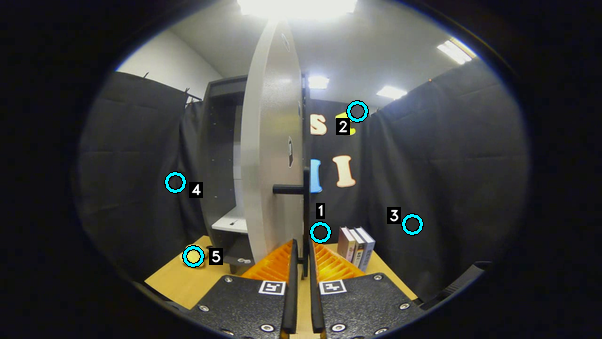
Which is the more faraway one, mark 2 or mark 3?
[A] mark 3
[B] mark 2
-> [B] mark 2
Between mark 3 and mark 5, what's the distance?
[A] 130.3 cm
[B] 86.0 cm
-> [A] 130.3 cm
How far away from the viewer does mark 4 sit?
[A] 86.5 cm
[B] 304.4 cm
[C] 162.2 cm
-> [A] 86.5 cm
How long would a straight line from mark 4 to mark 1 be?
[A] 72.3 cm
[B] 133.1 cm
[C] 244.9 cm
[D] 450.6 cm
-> [B] 133.1 cm
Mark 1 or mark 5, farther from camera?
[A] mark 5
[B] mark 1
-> [B] mark 1
